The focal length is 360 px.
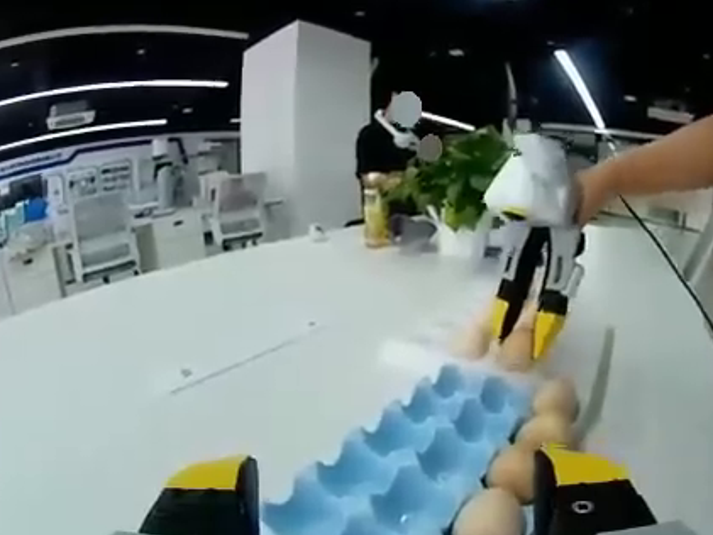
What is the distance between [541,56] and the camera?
10.716 ft

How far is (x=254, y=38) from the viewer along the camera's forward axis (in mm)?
3220

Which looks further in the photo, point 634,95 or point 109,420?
point 634,95

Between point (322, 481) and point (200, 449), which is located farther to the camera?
point (200, 449)

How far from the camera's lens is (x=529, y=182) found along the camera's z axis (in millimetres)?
271

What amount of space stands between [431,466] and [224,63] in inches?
193.77

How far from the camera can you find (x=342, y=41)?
310.0 cm

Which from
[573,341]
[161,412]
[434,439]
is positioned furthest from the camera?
[573,341]

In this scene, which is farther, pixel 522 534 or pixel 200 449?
pixel 200 449

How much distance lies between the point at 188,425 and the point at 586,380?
396 mm

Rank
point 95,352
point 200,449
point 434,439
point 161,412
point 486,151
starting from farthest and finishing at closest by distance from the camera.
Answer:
point 486,151 → point 95,352 → point 161,412 → point 200,449 → point 434,439

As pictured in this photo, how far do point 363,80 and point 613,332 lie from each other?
11.722 ft

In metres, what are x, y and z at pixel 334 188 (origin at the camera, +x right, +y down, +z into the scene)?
(-0.212, -0.736, 3.306)

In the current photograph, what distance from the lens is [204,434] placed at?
28.5 centimetres

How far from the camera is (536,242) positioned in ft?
1.092

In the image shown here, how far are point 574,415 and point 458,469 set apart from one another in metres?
0.118

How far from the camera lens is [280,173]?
3178mm

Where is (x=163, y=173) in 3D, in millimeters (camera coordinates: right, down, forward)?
(-1769, -870, 2859)

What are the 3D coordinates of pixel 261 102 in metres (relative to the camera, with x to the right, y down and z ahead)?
(-0.973, -1.654, 3.248)

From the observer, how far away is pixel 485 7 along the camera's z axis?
2.704 meters

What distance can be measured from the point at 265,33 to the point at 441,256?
3.513 metres

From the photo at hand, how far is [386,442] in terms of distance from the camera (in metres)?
0.249

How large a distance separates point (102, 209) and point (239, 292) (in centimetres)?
199.2
